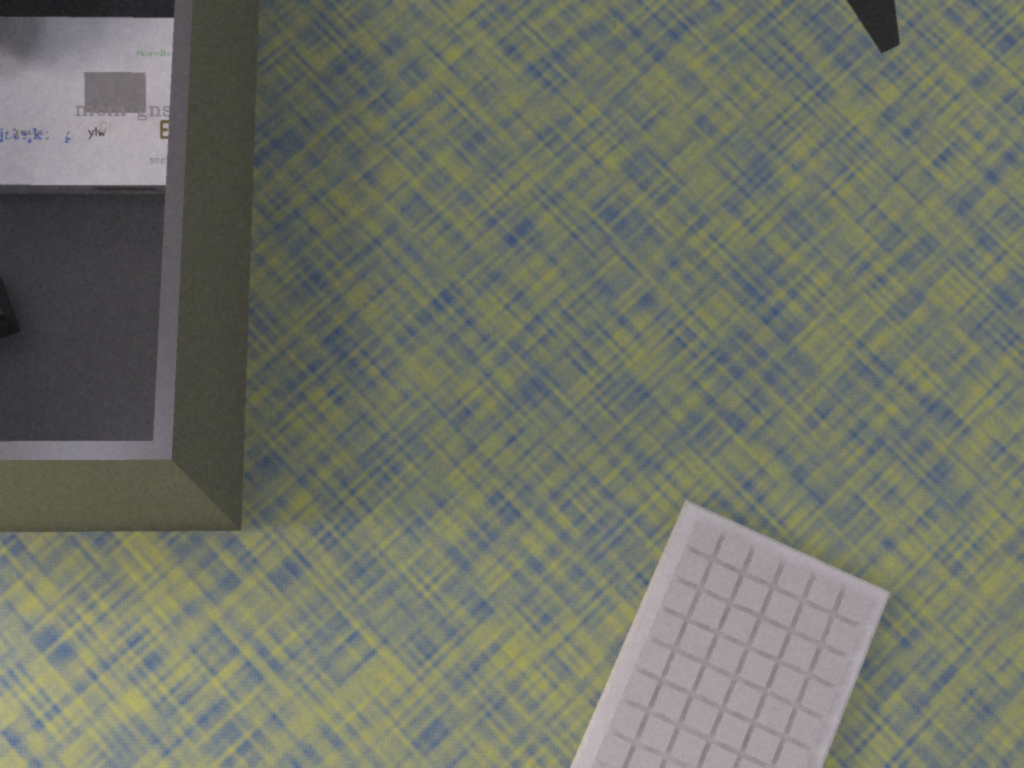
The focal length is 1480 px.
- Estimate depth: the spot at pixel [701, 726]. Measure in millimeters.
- Approx. 842 mm
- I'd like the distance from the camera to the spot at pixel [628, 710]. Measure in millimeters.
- Approx. 843 mm
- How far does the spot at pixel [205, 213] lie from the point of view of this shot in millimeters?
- Approx. 754 mm
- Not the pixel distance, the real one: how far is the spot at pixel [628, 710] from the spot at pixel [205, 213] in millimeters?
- Approx. 362 mm
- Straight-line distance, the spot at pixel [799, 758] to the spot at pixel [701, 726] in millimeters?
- Approx. 58 mm
